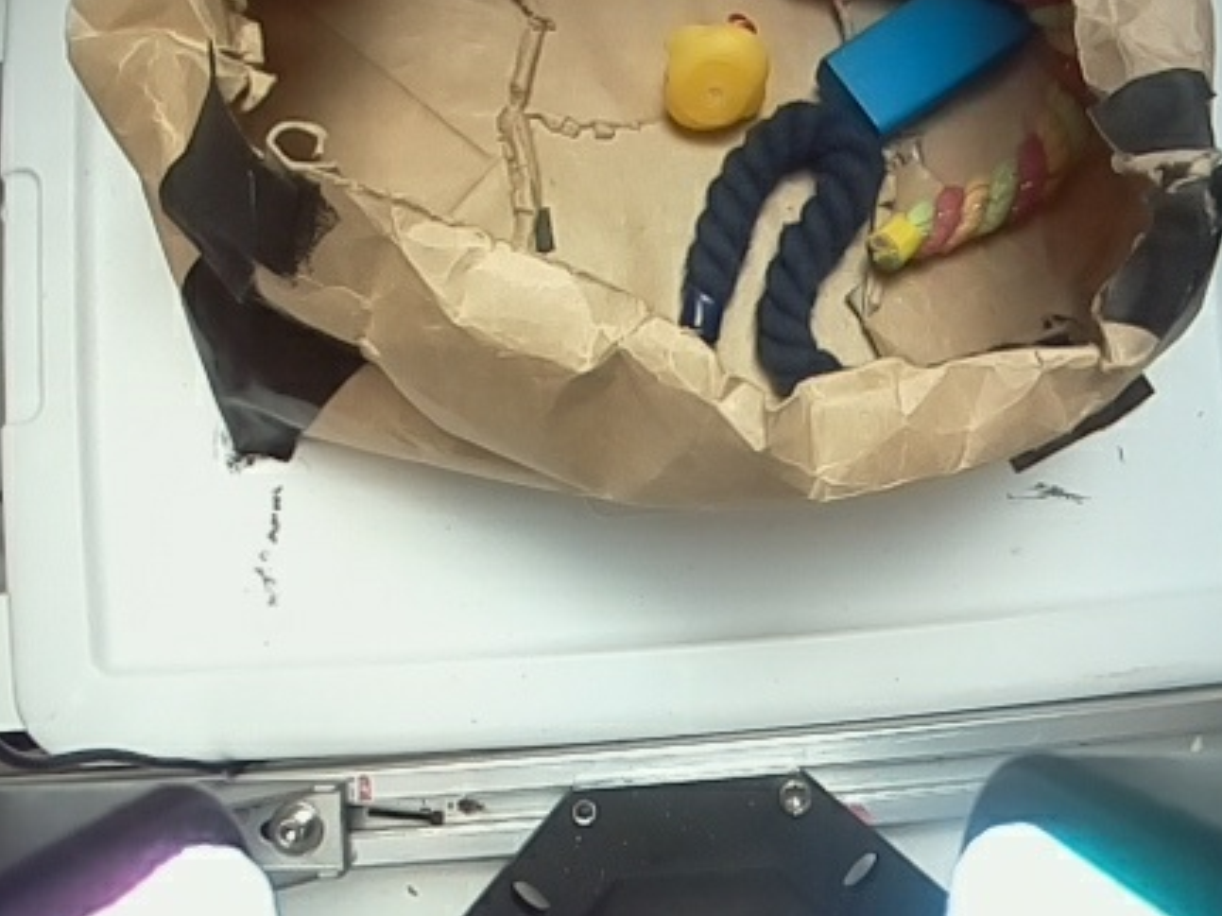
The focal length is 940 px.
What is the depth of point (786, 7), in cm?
28.7
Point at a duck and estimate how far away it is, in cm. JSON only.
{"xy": [713, 75], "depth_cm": 27.1}
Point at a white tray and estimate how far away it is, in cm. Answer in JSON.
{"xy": [571, 613], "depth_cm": 27.4}
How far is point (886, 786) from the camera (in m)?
0.269
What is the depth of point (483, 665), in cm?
27.3
